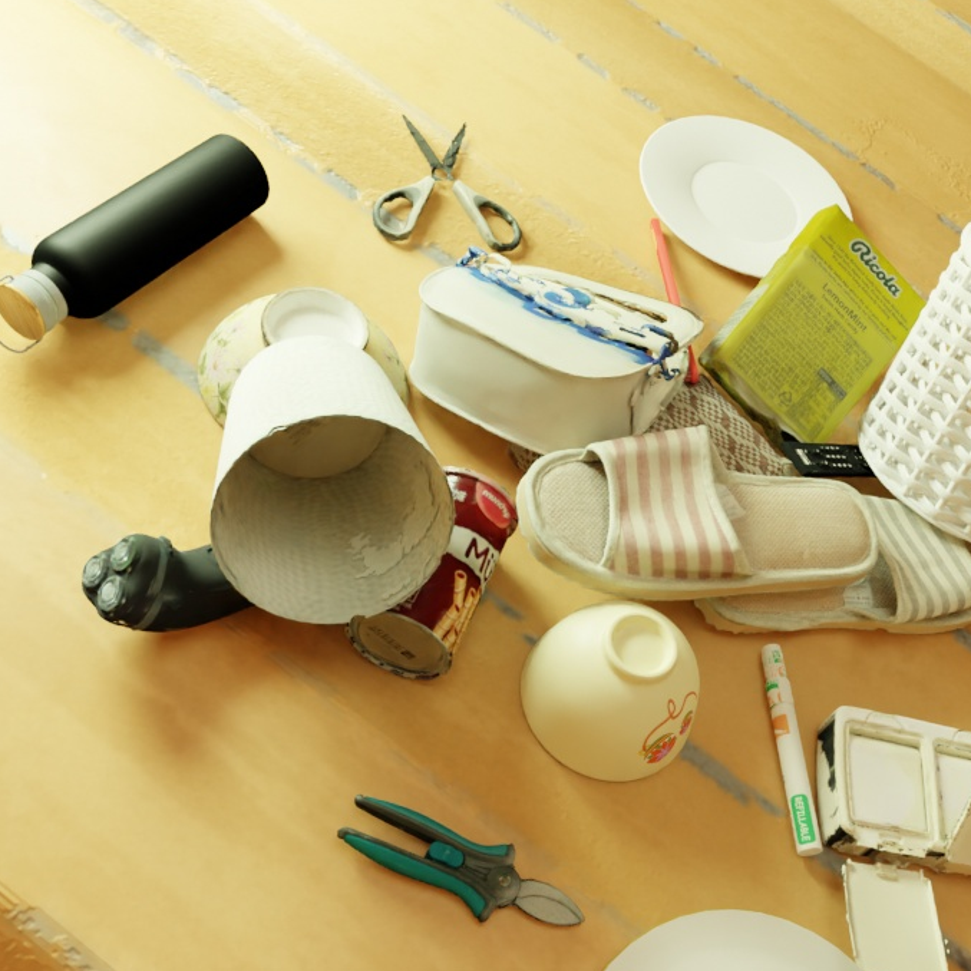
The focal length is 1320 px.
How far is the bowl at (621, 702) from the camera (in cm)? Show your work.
Endpoints: (609, 602), (609, 782)
Real size ≈ 11.4 cm
Apparent size = 782 − 602 = 180 px
Distance = focal length × real size / apparent size = 1320 × 11.4 / 180 = 83.6 cm
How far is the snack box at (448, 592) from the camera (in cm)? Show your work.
Endpoints: (499, 487), (384, 670)
Real size ≈ 13.7 cm
Apparent size = √((499 − 384)² + (670 − 487)²) = 216 px
Distance = focal length × real size / apparent size = 1320 × 13.7 / 216 = 83.7 cm
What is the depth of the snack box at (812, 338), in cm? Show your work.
Endpoints: (879, 253), (751, 410)
Real size ≈ 16.2 cm
Apparent size = √((879 − 751)² + (410 − 253)²) = 203 px
Distance = focal length × real size / apparent size = 1320 × 16.2 / 203 = 105.3 cm
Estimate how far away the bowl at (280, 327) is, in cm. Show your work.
Endpoints: (197, 378), (399, 354)
Real size ≈ 14.0 cm
Apparent size = √((399 − 197)² + (378 − 354)²) = 203 px
Distance = focal length × real size / apparent size = 1320 × 14.0 / 203 = 91.0 cm
